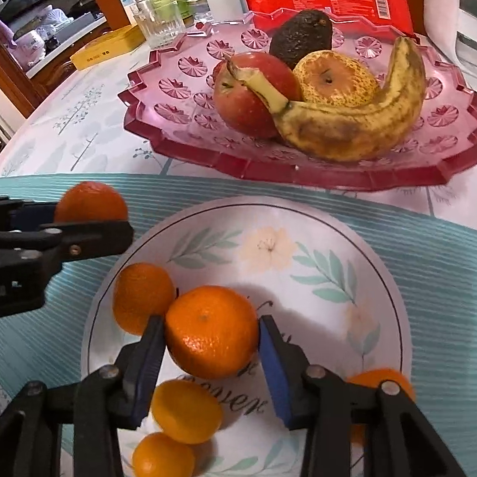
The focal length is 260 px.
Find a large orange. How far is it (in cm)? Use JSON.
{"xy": [211, 324], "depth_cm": 10.7}
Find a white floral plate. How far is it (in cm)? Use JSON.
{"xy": [303, 268], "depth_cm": 14.2}
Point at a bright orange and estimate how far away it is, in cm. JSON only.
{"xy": [144, 291], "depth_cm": 12.6}
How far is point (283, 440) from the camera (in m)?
0.106
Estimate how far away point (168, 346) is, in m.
0.113
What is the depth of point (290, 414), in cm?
6.4
